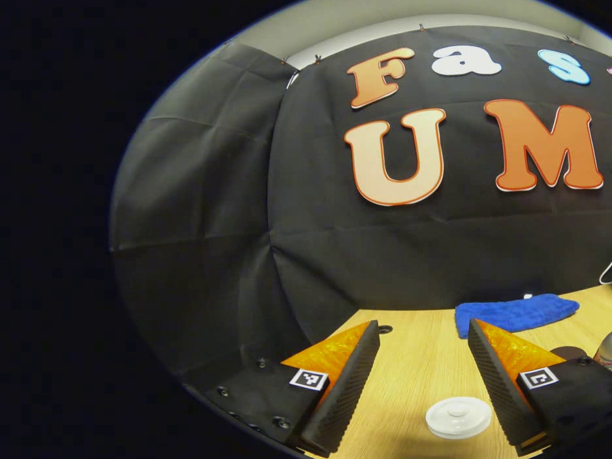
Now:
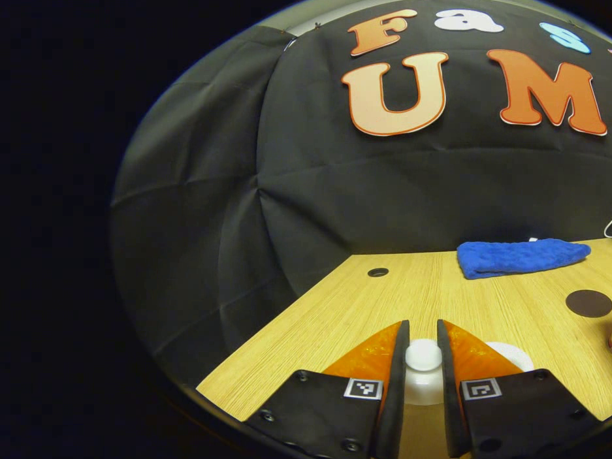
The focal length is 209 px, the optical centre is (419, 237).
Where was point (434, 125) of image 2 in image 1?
[433, 196]
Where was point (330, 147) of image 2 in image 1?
[337, 212]
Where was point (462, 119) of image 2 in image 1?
[460, 188]
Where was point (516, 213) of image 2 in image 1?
[511, 273]
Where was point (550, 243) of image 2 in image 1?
[543, 300]
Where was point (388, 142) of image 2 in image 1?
[391, 211]
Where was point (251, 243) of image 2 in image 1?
[266, 295]
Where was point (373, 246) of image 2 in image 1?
[379, 303]
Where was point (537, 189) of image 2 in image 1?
[531, 251]
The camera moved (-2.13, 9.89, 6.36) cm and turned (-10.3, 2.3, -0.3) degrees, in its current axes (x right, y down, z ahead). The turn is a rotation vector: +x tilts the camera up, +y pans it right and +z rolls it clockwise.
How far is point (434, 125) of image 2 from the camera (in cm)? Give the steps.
Match in image 1: (433, 196)
Lens distortion: too large to triangulate
Depth by eye ≈ 47.9 cm
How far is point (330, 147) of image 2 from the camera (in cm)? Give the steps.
Match in image 1: (337, 212)
Lens distortion: too large to triangulate
Depth by eye ≈ 52.6 cm
